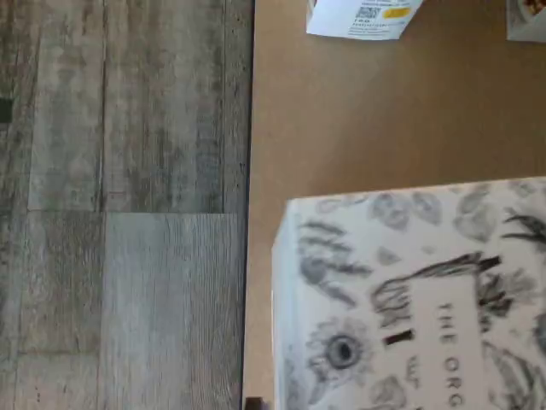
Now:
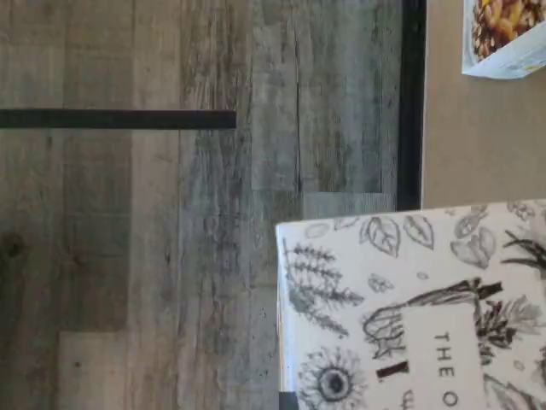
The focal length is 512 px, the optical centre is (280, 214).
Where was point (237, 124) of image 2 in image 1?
[13, 117]
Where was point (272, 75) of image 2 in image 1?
[68, 50]
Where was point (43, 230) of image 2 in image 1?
out of view
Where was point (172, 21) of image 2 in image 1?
out of view
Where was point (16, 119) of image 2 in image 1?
out of view
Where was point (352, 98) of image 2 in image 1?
[183, 83]
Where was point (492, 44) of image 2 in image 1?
out of view
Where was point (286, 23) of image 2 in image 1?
out of view
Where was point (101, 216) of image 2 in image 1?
out of view
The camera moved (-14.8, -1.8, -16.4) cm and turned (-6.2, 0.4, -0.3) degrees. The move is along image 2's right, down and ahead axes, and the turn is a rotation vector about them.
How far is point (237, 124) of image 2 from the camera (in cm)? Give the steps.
Match in image 1: (13, 117)
Lens distortion: small
Corrected for the turn = (13, 117) rotated by (6.2, -0.4, 0.3) degrees = (2, 56)
Shift in x = 2 - 237 = -235 px
Pixels from centre = 2 - 280 = -278 px
Depth = (focal length · move right - pixels from centre · move ahead) / shift = (512 · (-14.8) - (-278) · (-16.4)) / (-235) = (-7577.6 - 4559.2) / (-235) = -12136.8 / (-235) = 51.6 cm
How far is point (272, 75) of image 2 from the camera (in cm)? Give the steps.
Match in image 1: (68, 50)
Lens distortion: small
Corrected for the turn = (68, 50) rotated by (6.2, -0.4, 0.3) degrees = (56, -15)
Shift in x = 56 - 272 = -216 px
Pixels from centre = 56 - 280 = -224 px
Depth = (focal length · move right - pixels from centre · move ahead) / shift = (512 · (-14.8) - (-224) · (-16.4)) / (-216) = (-7577.6 - 3673.6) / (-216) = -11251.2 / (-216) = 52.1 cm
